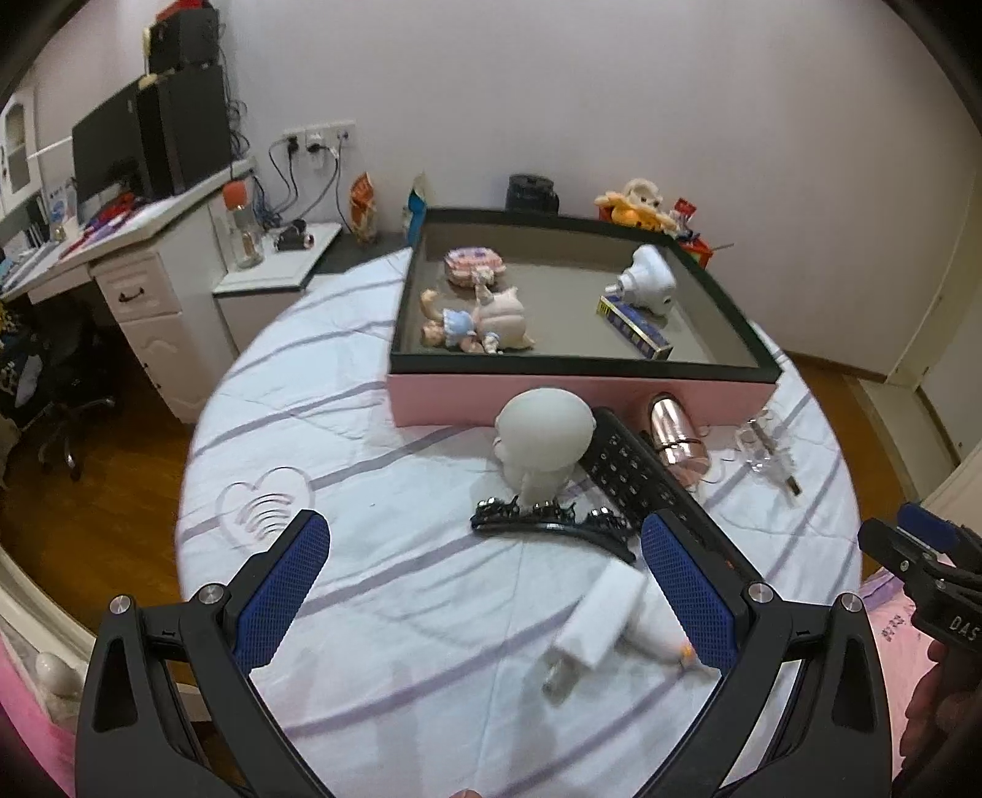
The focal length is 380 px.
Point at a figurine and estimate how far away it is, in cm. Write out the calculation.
Location: (544, 428)
Edge pixels: (496, 419), (573, 466)
Apparent span = sqrt((573 - 496)^2 + (466 - 419)^2) = 90 px
Real span: about 4.5 cm
Depth = focal length * real span / apparent span = 380 * 4.5 / 90 = 19.0 cm
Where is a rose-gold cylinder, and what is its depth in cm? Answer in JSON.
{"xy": [680, 447], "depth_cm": 19.8}
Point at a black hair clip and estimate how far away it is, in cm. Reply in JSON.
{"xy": [605, 530], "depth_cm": 19.1}
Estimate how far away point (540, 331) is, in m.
0.31
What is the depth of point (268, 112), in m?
0.78
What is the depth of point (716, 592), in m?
0.07
